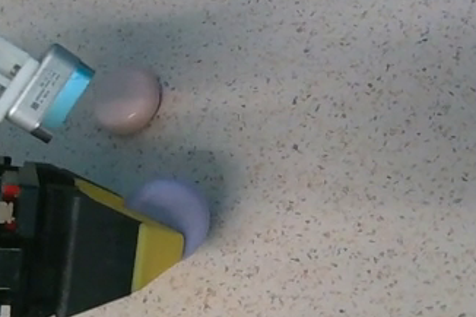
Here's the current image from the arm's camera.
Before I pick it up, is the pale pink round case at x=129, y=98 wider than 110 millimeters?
no
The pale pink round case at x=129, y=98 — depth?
38.8 centimeters
